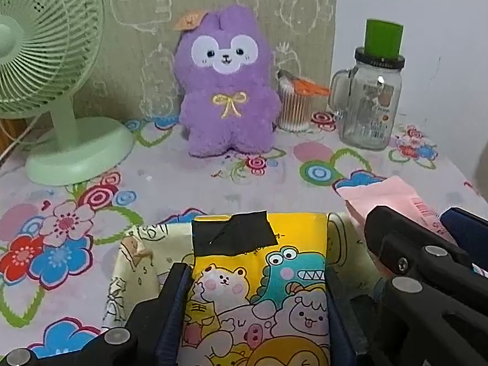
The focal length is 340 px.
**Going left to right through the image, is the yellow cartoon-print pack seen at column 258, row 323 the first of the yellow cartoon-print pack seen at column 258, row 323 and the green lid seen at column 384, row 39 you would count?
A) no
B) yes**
B

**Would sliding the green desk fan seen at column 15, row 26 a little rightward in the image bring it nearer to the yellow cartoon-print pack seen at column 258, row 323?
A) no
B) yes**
B

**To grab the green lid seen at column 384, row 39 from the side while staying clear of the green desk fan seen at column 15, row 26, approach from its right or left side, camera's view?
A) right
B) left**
A

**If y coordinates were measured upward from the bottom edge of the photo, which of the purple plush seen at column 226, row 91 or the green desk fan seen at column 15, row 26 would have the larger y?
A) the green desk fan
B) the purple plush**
A

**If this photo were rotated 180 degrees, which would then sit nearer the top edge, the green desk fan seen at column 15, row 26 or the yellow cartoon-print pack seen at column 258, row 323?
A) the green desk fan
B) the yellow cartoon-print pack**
B

